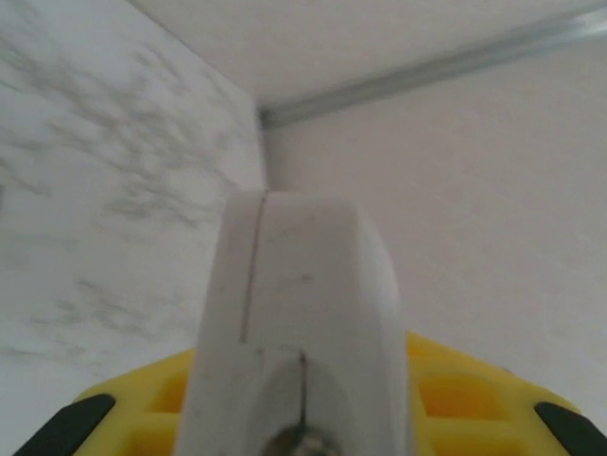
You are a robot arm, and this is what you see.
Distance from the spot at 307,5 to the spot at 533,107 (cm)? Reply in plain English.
I get 39.4 cm.
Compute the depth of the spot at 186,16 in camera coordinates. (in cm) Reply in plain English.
59.4 cm from the camera.
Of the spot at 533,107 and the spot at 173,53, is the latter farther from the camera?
nope
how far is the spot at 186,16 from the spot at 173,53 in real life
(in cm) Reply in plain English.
I'd say 5.4 cm.
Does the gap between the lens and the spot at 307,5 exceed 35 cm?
yep
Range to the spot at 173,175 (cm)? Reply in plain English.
It's 57.3 cm away.
